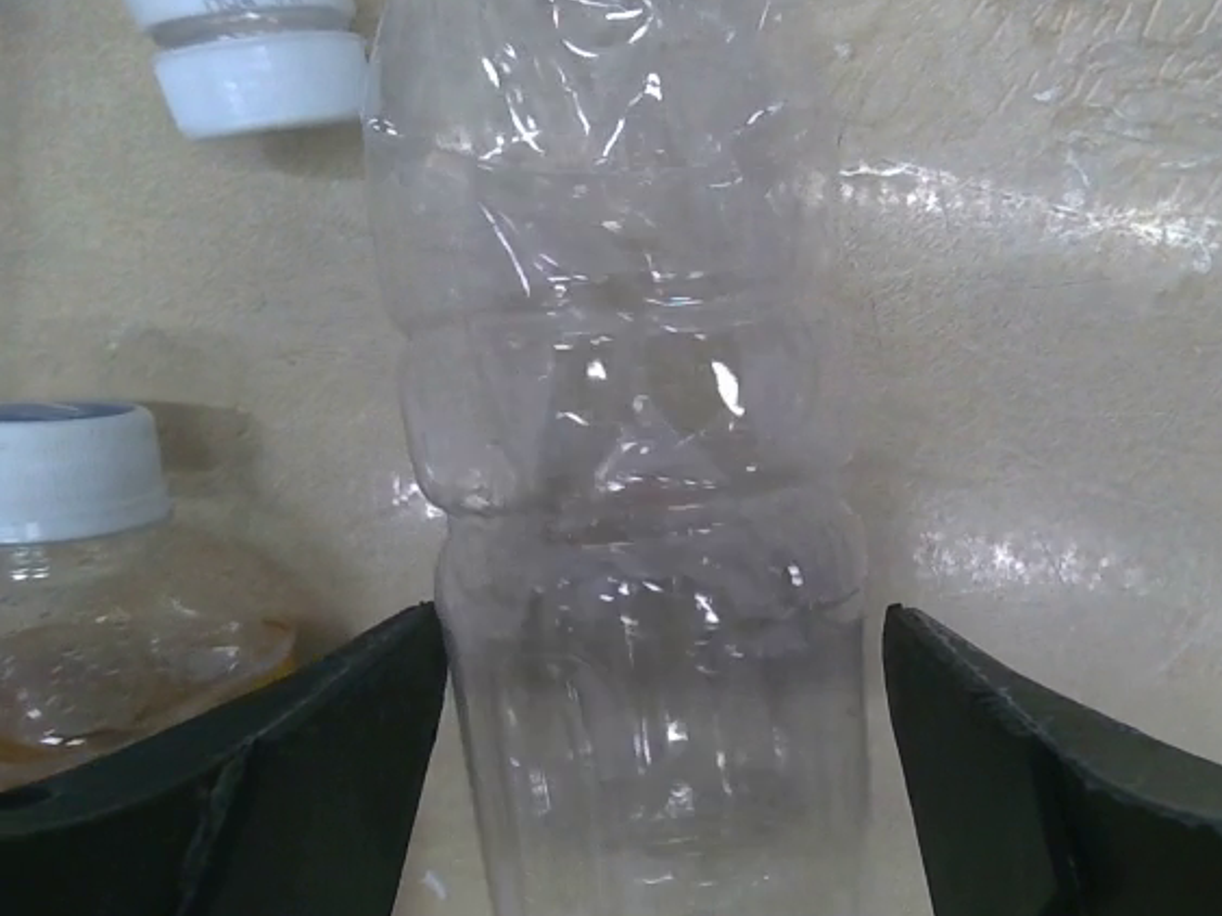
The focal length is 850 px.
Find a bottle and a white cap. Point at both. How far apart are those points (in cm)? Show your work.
Bottle: at (600, 148), depth ≈ 14.4 cm
White cap: at (79, 463), depth ≈ 13.0 cm
Gap in the image plane ≈ 9.6 cm
Depth gap = 14.4 − 13.0 = 1.4 cm
Total distance = √(gap in the image plane² + depth gap²) = √(9.6² + 1.4²) = 9.7 cm
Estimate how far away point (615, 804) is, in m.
0.165
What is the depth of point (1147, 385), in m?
0.156
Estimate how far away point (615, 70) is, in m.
0.141
